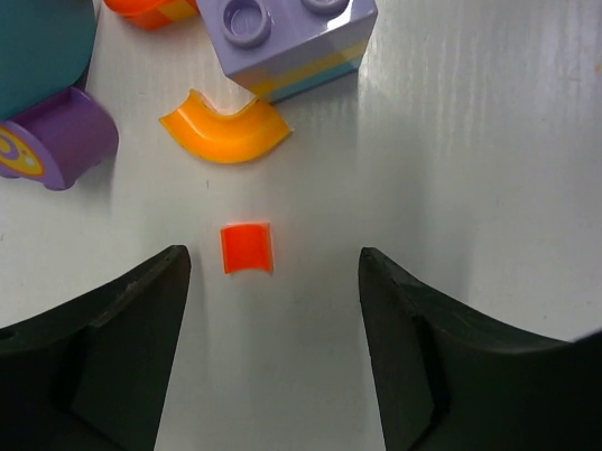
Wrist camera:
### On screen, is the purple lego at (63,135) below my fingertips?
No

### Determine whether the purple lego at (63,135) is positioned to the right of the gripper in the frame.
No

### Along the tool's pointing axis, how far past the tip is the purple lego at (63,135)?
Approximately 1.9 centimetres

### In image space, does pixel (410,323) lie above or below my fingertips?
Below

